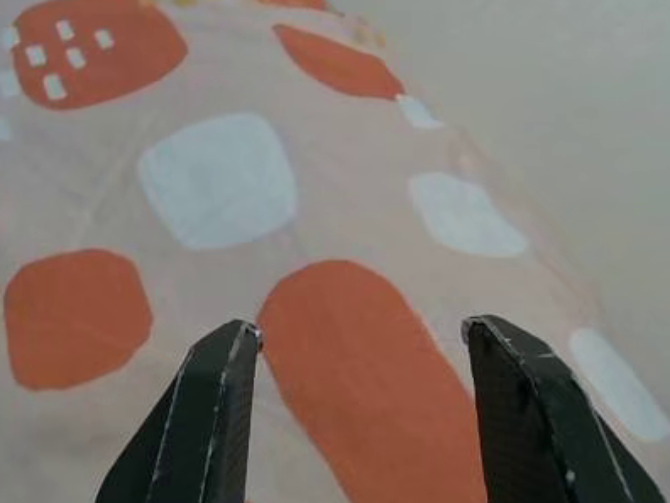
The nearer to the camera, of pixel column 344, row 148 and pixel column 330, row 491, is pixel column 330, row 491.
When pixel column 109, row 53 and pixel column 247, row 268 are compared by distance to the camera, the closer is pixel column 247, row 268.
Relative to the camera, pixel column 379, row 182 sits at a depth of 23.1 cm.
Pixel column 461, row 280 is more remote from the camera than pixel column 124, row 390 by 4.4 cm.
